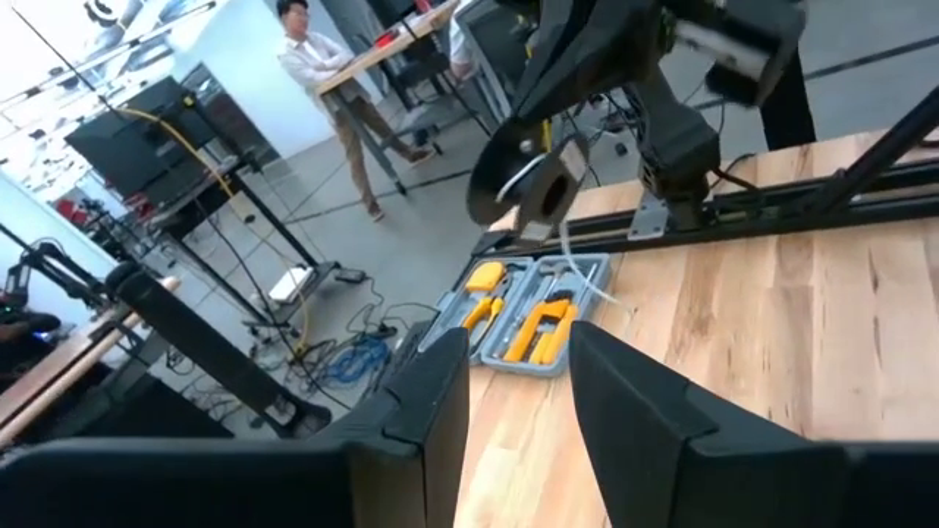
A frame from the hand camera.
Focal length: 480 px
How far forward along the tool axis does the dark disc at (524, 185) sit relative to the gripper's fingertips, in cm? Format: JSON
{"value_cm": 14.1}
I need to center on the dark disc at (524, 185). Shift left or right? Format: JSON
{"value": "right"}
